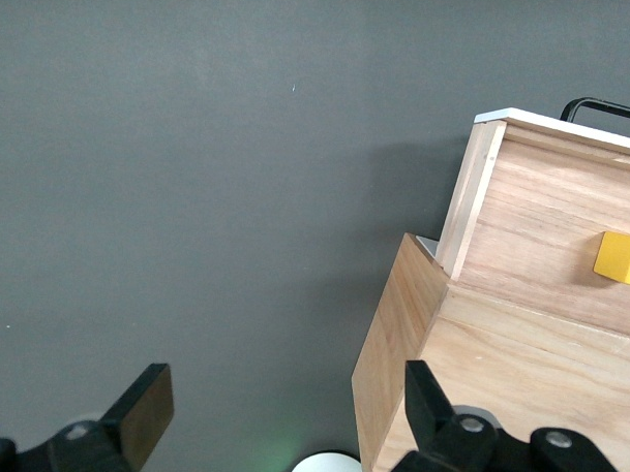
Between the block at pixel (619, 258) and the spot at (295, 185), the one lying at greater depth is the spot at (295, 185).
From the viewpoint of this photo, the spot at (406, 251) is 54.9 cm away.
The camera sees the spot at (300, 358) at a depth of 64.2 cm.
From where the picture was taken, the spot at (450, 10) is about 50.3 cm away.
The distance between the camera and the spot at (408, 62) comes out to 52.0 cm.
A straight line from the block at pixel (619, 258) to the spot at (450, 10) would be 35.4 cm long.
